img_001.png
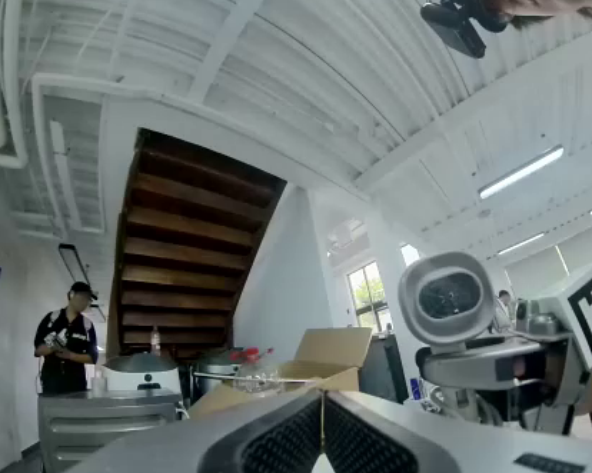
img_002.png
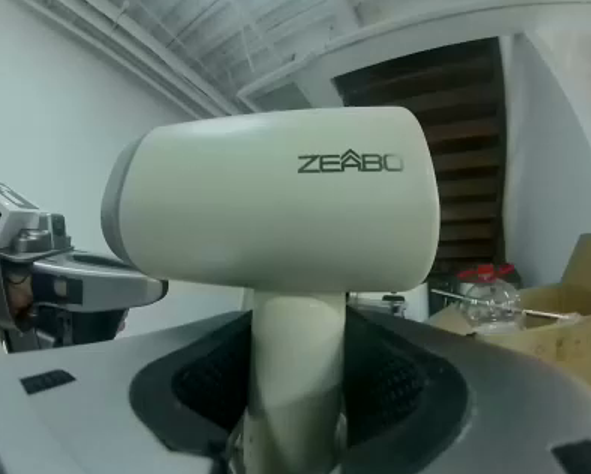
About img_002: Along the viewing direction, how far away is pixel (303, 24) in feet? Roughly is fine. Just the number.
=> 4
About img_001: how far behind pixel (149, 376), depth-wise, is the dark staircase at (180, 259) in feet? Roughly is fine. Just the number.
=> 3
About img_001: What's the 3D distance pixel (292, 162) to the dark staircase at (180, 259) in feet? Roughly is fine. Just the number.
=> 4
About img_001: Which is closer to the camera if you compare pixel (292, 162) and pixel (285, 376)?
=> pixel (285, 376)
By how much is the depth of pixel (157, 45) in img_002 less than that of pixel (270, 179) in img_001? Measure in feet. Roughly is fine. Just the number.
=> 3
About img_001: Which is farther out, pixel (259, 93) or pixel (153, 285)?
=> pixel (153, 285)
